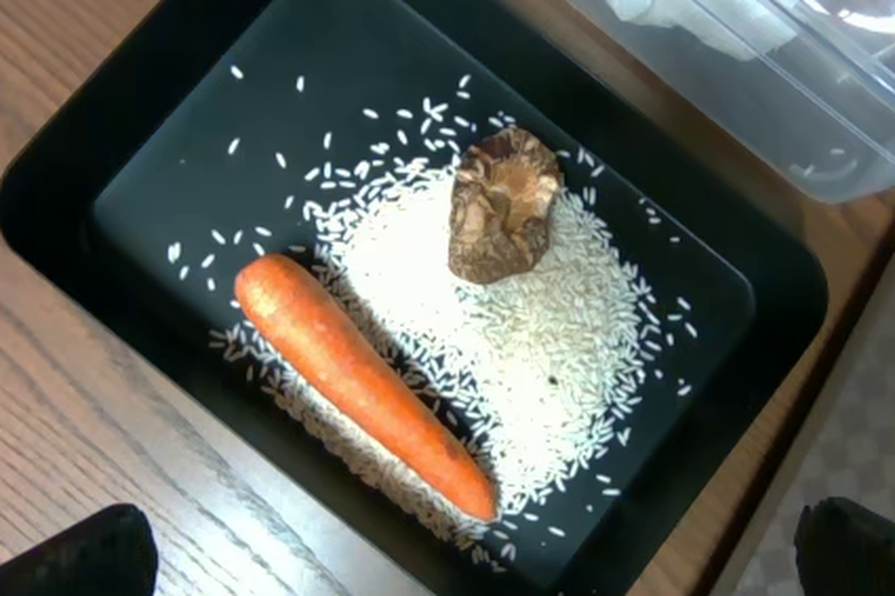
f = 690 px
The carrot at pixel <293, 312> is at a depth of 10.0 inches.
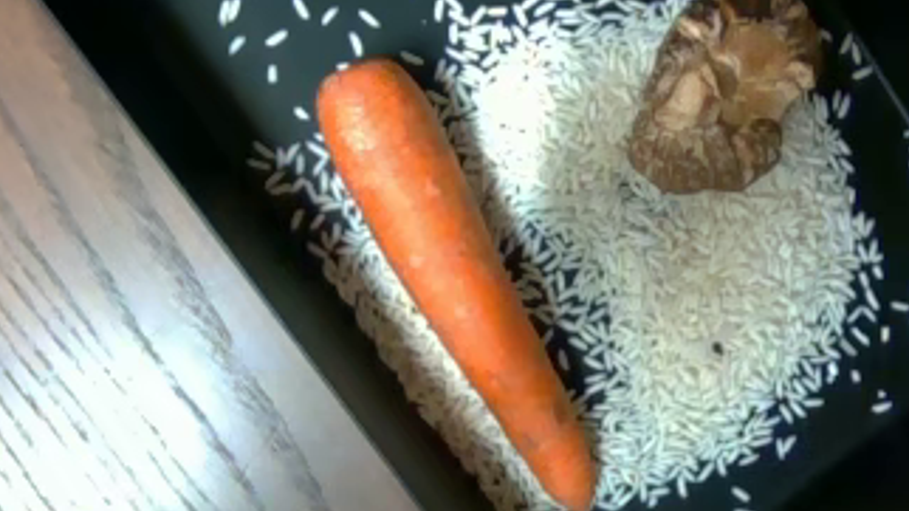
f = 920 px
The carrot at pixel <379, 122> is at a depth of 8.9 inches.
